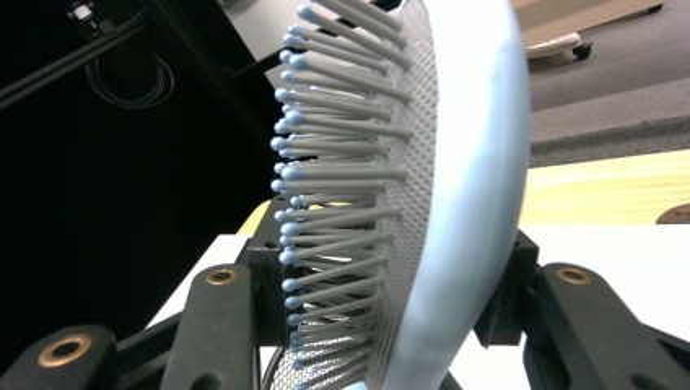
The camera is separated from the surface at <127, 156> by one hundred twenty-one centimetres.
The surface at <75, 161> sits one hundred ten centimetres from the camera.
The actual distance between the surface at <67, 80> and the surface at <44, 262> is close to fifty-six centimetres.
